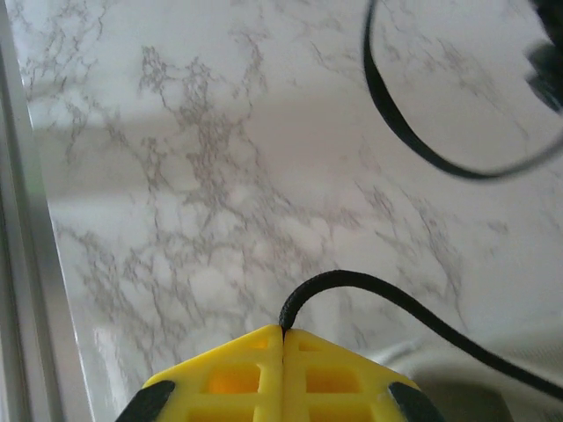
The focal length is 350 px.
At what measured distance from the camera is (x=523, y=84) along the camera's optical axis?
30.2 cm

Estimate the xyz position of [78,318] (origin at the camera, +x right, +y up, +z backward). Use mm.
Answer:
(-123, -63, -208)

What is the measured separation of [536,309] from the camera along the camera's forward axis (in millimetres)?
208

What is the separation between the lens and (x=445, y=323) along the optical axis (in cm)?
20.4

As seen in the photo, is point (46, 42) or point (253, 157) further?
point (46, 42)

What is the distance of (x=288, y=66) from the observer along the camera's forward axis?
316 mm

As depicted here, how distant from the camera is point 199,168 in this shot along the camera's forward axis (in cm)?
26.1

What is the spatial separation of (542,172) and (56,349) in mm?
349

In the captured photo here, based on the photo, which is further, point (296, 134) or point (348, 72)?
point (348, 72)

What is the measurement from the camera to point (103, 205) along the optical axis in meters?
0.246

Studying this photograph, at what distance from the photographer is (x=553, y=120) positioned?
281 mm

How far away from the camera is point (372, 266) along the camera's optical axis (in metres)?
0.222

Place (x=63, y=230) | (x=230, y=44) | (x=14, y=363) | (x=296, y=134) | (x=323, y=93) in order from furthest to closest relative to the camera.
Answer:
(x=230, y=44) > (x=323, y=93) > (x=296, y=134) > (x=63, y=230) > (x=14, y=363)

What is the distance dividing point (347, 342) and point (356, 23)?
0.307m

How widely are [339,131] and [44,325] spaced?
0.242m

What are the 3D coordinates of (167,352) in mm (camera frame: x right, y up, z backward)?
(-65, -80, -198)

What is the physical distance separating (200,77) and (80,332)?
0.737ft

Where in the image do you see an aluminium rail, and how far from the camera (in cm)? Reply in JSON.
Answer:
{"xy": [10, 264], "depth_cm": 22.4}
